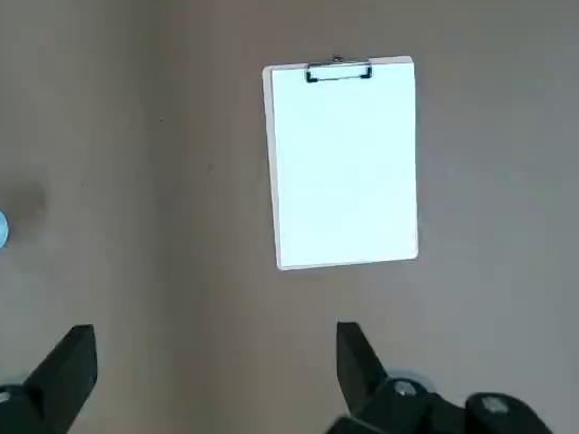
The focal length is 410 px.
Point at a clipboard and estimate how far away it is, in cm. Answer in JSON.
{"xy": [340, 114], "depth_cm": 60.7}
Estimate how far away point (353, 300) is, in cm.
64.3
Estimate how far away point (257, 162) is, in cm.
61.4
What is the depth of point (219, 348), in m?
0.647
